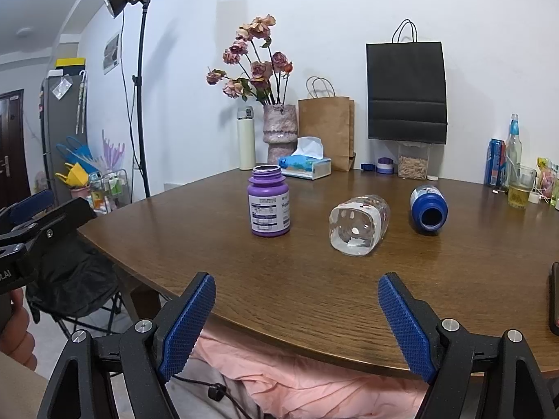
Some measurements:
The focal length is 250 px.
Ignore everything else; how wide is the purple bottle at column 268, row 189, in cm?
5.8 centimeters

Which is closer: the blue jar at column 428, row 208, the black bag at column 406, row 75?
The blue jar

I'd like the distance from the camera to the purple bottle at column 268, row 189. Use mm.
349 millimeters

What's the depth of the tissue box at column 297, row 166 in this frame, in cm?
73.8 centimeters

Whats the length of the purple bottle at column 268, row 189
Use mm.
104 millimeters

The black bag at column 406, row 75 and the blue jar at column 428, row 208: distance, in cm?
50.8 centimeters

